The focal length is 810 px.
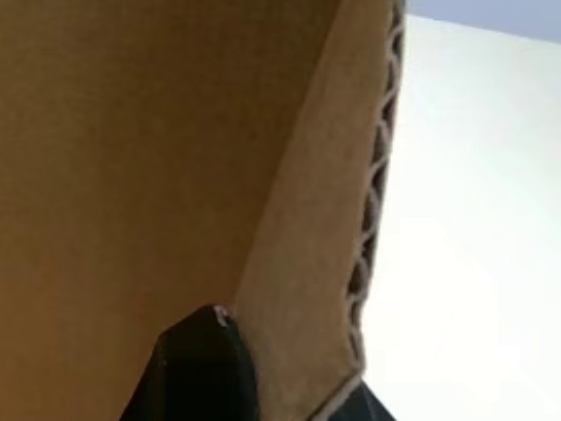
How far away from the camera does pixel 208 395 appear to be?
72 millimetres

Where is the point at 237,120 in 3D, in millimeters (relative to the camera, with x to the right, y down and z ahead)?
(-5, -10, 94)

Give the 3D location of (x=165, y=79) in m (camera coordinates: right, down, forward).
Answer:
(-0.013, -0.015, 0.091)

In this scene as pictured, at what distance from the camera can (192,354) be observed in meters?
0.077

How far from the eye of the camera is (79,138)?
0.332ft

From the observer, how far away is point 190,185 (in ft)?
0.340

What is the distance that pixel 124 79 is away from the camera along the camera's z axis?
0.303 ft

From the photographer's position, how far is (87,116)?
98 mm

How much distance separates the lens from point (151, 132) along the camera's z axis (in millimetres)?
98

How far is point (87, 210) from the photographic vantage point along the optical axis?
0.366ft

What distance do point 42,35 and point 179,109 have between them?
1.8 centimetres

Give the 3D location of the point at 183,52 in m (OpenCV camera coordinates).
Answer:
(-0.011, -0.017, 0.088)

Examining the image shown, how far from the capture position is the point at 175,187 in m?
0.105
